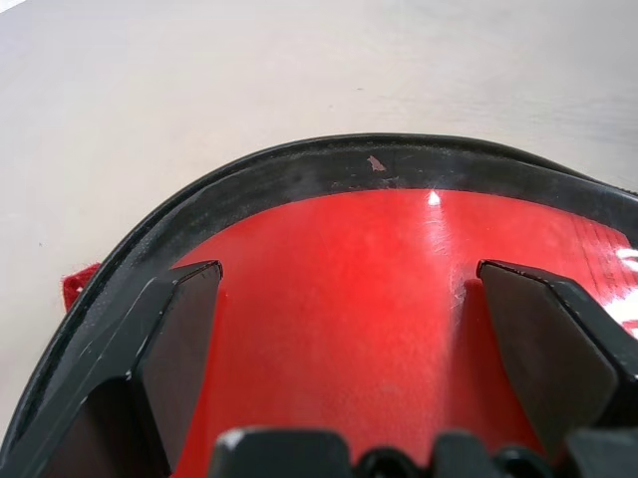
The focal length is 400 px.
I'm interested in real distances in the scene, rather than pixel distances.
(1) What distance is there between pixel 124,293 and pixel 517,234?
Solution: 4.5 inches
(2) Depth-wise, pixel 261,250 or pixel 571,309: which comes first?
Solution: pixel 571,309
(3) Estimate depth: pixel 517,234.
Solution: 4.6 inches
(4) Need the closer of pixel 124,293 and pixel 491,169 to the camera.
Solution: pixel 124,293
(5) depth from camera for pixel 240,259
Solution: 4.5 inches
